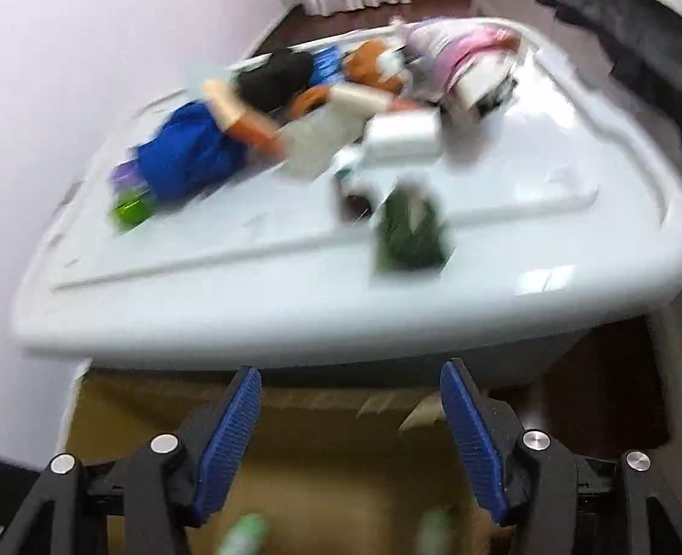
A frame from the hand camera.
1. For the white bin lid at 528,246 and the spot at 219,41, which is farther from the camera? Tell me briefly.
The spot at 219,41 is further.
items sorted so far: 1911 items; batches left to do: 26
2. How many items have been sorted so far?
So far, 1911 items have been sorted.
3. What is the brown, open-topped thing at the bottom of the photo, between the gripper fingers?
It looks like an open cardboard box.
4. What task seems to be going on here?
The gripper seems to be moving small items between a raised surface and a container below it.
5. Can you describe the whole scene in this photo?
A smooth white surface holds a jumble of small, colourful items, most of them piled towards the back. Below it is an open cardboard box with a couple of blurry things inside, and two gripper fingers with blue ridged pads reach in from the bottom. The picture is blurred in places, as if the camera was moving.
